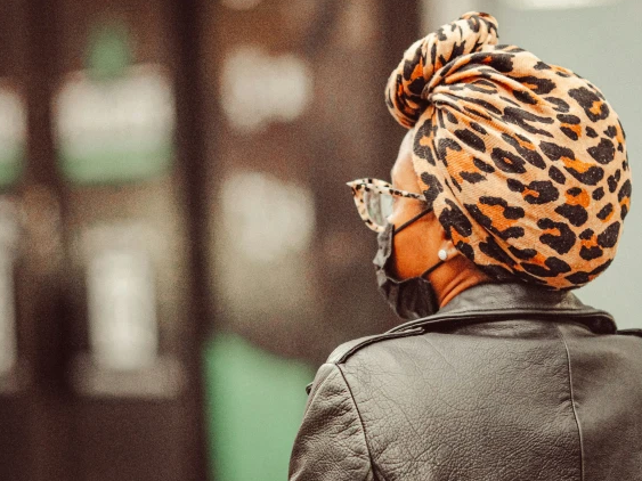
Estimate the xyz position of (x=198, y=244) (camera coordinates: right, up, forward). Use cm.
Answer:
(-62, -2, 960)

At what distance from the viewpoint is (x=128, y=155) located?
9782mm

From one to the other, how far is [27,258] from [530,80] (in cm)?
768

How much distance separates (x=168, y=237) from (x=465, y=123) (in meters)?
6.81

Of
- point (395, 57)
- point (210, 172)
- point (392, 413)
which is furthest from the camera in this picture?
point (210, 172)

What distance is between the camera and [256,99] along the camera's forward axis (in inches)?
358

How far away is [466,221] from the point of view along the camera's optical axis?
305cm

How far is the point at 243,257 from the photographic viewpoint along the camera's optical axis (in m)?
9.31

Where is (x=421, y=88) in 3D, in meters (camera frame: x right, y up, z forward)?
(0.17, 0.26, 3.22)

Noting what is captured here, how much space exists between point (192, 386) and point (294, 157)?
4.72ft

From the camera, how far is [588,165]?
2.92m

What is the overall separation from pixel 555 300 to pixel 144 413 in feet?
22.6

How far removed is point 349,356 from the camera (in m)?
2.94

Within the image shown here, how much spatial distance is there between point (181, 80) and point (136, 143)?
48 cm

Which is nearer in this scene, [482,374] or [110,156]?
[482,374]

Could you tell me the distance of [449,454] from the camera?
9.35ft

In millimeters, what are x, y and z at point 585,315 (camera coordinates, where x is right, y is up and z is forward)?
(444, -125, 3140)

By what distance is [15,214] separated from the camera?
10.5m

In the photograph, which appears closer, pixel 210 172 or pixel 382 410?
pixel 382 410

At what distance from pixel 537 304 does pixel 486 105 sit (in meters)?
0.35

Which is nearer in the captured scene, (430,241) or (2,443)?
(430,241)

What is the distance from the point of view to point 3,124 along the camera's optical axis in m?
10.5

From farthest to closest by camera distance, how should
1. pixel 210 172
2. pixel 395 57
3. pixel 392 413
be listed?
1. pixel 210 172
2. pixel 395 57
3. pixel 392 413
